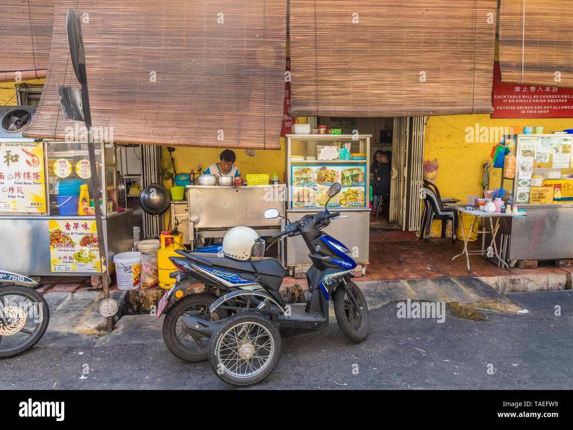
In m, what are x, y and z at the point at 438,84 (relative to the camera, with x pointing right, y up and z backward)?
(2.07, 1.77, -5.38)

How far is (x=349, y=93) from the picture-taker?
530 cm

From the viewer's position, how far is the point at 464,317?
492 cm

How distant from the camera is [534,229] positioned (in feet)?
20.7

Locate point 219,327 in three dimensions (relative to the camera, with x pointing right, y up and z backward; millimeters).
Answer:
(-564, -956, -3370)

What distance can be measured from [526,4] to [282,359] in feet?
18.9

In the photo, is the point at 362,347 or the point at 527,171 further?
the point at 527,171

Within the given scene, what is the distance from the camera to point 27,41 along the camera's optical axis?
569cm

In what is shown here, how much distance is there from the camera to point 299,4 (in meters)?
5.33

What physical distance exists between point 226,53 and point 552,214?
5.57 m

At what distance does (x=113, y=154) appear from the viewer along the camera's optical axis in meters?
6.13

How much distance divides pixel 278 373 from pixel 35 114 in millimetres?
4345

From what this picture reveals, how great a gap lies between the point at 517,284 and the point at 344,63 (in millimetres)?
4157

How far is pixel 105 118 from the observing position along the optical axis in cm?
496

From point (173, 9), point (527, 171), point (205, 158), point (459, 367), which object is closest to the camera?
point (459, 367)

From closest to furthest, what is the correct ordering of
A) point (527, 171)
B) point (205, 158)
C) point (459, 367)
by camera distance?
1. point (459, 367)
2. point (527, 171)
3. point (205, 158)

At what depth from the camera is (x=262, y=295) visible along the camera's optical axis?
12.1 feet

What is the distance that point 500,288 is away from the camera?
5.94m

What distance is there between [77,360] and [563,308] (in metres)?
5.90

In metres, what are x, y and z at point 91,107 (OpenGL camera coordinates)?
(-2.46, 1.35, -5.02)

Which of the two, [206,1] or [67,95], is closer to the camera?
[67,95]

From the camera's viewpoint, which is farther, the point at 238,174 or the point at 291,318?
the point at 238,174

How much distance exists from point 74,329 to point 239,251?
2378 millimetres
